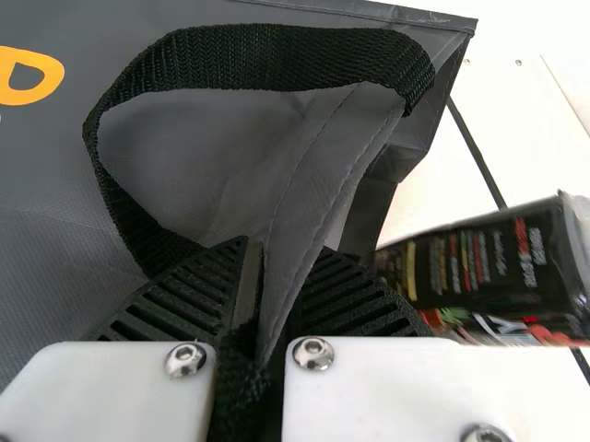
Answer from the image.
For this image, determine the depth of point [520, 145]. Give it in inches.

22.0in

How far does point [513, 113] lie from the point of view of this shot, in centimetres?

58.5cm

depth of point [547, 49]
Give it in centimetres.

67.1cm

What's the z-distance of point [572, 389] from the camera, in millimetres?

417mm

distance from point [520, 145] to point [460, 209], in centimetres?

19.8cm

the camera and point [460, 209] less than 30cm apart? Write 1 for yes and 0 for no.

0

